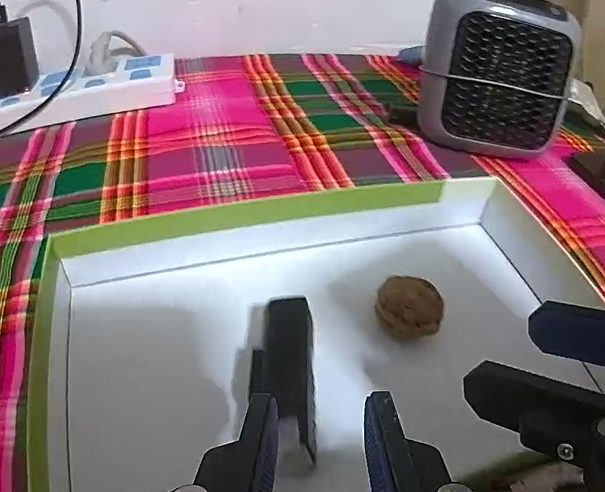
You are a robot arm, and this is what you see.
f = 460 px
- Which is further off, pixel (439,243) or pixel (515,371)?
- pixel (439,243)
- Which is further off, pixel (59,14) or pixel (446,68)?
- pixel (59,14)
- Which is further off, pixel (366,181) or pixel (567,328)?
- pixel (366,181)
